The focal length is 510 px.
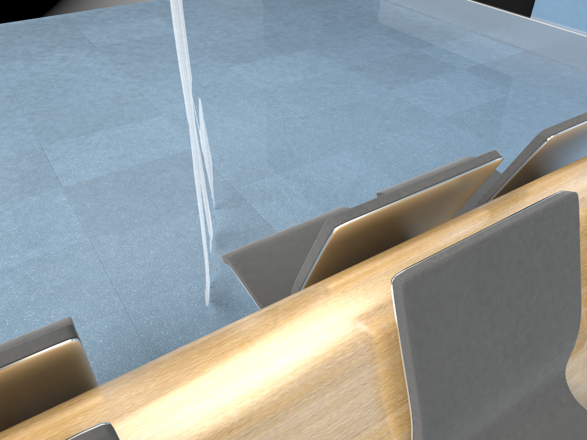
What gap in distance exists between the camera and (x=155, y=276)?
2.11 meters

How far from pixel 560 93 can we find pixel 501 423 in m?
3.10

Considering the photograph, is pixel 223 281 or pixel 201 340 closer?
pixel 201 340

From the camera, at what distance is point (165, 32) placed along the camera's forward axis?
4529mm

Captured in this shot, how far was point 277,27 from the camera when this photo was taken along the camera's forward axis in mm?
4649

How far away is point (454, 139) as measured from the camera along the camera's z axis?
3032mm

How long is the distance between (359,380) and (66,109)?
3.06 metres

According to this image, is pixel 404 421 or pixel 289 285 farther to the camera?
pixel 289 285

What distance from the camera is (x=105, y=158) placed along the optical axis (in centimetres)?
284

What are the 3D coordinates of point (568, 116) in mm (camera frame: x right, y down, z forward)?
(1779, -672, 3284)

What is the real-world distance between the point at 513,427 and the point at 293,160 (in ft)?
6.32

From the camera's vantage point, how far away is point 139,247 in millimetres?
2251

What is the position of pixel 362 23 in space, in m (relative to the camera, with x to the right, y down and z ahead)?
(0.65, -1.84, 4.75)

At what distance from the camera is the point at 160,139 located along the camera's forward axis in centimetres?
301

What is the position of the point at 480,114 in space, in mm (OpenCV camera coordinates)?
(1208, -681, 3290)

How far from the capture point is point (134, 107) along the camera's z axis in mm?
3340

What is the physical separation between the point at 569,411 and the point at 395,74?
302 cm

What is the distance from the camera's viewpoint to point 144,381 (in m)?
0.81

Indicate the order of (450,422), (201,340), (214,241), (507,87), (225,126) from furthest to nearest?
1. (507,87)
2. (225,126)
3. (214,241)
4. (450,422)
5. (201,340)

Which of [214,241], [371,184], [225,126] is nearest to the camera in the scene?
[214,241]

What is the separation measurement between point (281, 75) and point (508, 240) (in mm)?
3077

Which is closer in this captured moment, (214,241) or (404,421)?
(404,421)

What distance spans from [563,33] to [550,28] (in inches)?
4.7
